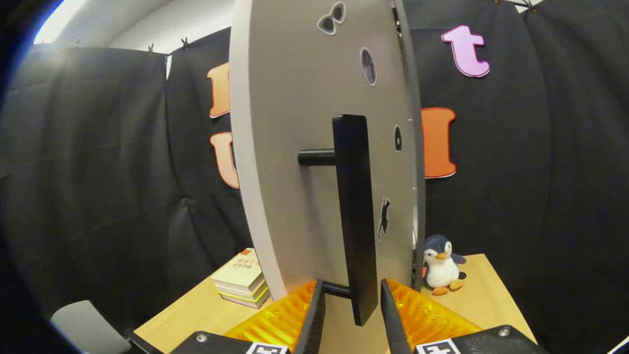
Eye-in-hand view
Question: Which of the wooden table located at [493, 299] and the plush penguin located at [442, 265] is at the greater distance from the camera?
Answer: plush penguin

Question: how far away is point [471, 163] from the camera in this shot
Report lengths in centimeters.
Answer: 77.1

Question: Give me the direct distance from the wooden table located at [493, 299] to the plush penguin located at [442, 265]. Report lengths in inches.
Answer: 8.0

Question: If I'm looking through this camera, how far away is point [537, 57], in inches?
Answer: 22.7

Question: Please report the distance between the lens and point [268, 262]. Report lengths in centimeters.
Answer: 12.9

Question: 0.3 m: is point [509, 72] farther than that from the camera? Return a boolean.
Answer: True

